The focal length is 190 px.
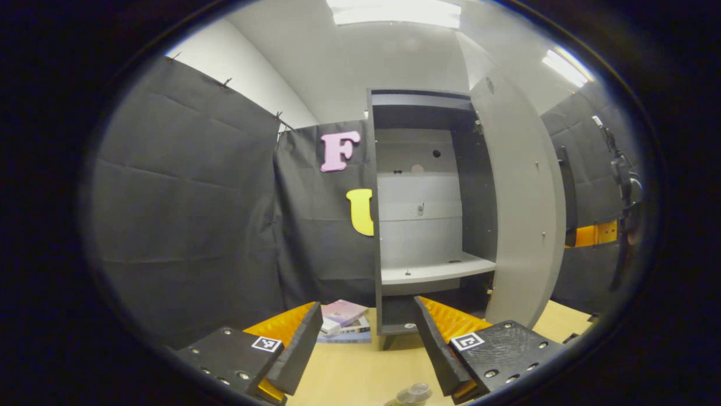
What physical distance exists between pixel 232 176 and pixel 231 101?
381 millimetres

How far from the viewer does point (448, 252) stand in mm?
448

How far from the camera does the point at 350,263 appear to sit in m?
0.655

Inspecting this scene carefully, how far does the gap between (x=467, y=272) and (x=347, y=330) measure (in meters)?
0.314

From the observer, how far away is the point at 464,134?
409mm

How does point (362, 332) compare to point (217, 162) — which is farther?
point (217, 162)

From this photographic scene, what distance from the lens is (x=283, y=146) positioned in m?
0.804

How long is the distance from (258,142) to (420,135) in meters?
0.654

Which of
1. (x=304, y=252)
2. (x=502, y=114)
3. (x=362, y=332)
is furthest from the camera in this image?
(x=304, y=252)

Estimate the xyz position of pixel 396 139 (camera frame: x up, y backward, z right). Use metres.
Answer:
(0.205, -0.495, 0.102)

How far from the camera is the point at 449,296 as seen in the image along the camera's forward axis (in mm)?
405

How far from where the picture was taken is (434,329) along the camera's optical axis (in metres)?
0.082

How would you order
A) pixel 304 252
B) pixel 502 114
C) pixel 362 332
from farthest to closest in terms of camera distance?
pixel 304 252 > pixel 362 332 > pixel 502 114

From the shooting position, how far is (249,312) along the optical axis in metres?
0.463

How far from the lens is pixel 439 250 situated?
45.1 cm

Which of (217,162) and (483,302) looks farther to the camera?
(217,162)

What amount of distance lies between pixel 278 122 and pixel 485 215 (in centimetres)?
101.8

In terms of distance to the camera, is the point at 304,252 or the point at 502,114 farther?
the point at 304,252

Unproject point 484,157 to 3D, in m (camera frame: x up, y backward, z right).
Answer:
(0.117, -0.336, 0.274)

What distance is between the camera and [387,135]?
497 millimetres

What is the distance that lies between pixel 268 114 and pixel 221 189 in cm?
53.8

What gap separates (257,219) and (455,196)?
0.670m

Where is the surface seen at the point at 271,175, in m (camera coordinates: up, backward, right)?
(0.138, -0.731, -0.387)
